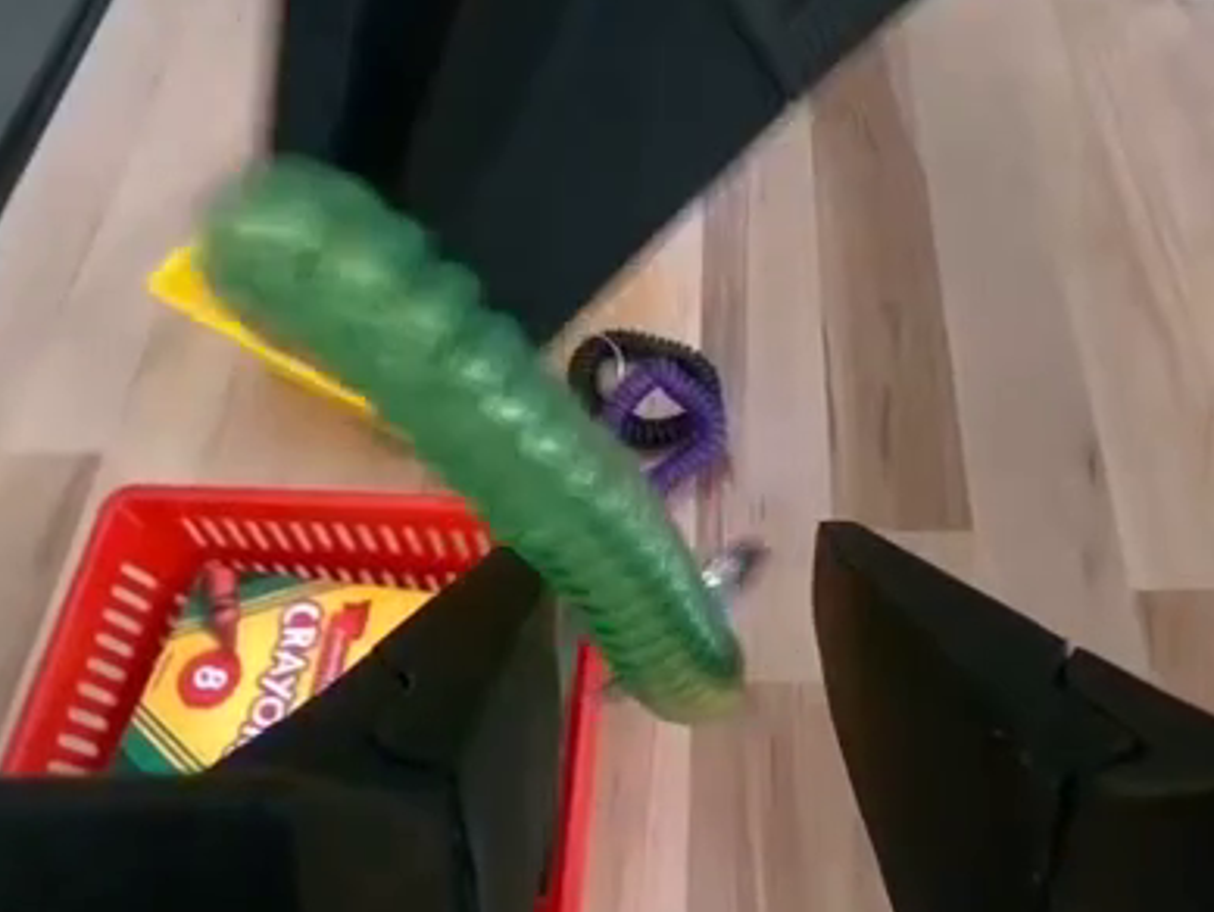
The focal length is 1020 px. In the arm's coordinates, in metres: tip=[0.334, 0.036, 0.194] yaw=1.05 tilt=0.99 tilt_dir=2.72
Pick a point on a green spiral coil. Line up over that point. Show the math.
Green spiral coil: at (323, 270)
Spot straight below the gripper: (762, 893)
Error right in the picture ≈ -0.019 m
Error up in the picture ≈ -0.009 m (as if seen from straight overhead; perspective puts the point's pixel above the landing spot)
Picture right, in the arm's axes = (cos(yaw), sin(yaw)) = (cos(1.05), sin(1.05)) = (0.498, 0.867)
Picture up, in the arm's axes = (-sin(yaw), cos(yaw)) = (-0.867, 0.498)
Move = error right × picture right + error up × picture up = -0.019 × (0.498, 0.867) + (-0.009) × (-0.867, 0.498) = (-0.002, -0.021) m
Target = tip + move = (0.334, 0.036) + (-0.002, -0.021) = (0.332, 0.015) m
Distance to move = √((-0.002)² + (-0.021)²) = 0.021 m
Already lined up (within 0.02 m)? 0.021 ≥ 0.02, so no
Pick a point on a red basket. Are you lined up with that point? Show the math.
Red basket: at (357, 538)
Spot straight below the gripper: (762, 893)
Error right in the picture ≈ -0.110 m
Error up in the picture ≈ 0.089 m
Picture right, in the arm's axes = (cos(yaw), sin(yaw)) = (cos(1.05), sin(1.05)) = (0.498, 0.867)
Picture up, in the arm's axes = (-sin(yaw), cos(yaw)) = (-0.867, 0.498)
Move = error right × picture right + error up × picture up = -0.110 × (0.498, 0.867) + 0.089 × (-0.867, 0.498) = (-0.132, -0.051) m
Target = tip + move = (0.334, 0.036) + (-0.132, -0.051) = (0.202, -0.015) m
Distance to move = √((-0.132)² + (-0.051)²) = 0.142 m
Lined up (within 0.02 m)? 0.142 ≥ 0.02, so no
